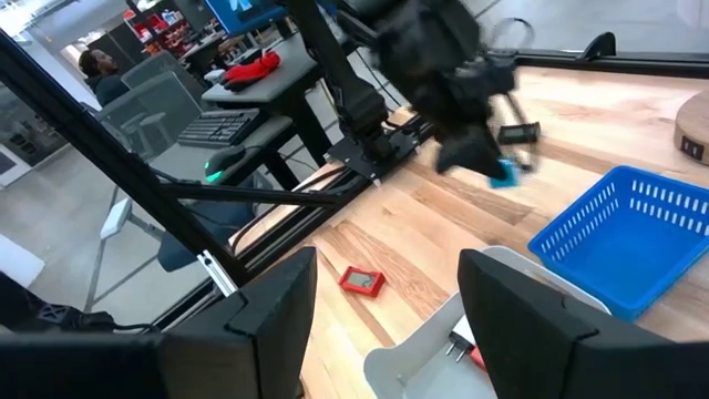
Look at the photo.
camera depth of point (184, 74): 72.8 in
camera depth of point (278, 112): 41.2 in
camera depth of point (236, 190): 23.2 in
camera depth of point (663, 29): 82.9 in
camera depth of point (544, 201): 19.4 in
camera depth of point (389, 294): 19.7 in
